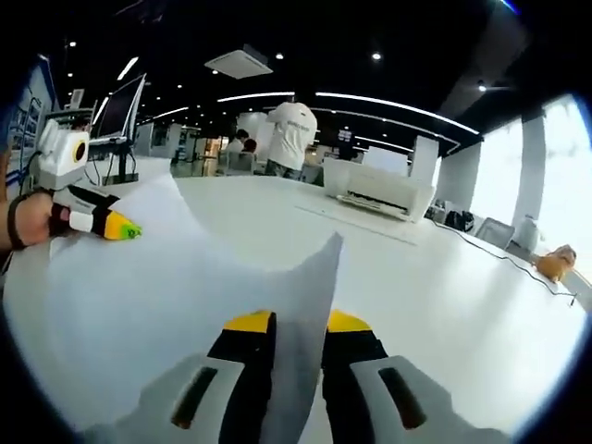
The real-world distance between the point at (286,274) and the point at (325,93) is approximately 15 ft.
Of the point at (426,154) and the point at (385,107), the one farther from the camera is the point at (426,154).
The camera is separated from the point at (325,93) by 12 ft.
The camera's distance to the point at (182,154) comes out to 15 ft.
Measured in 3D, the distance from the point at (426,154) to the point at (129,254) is 20 ft.
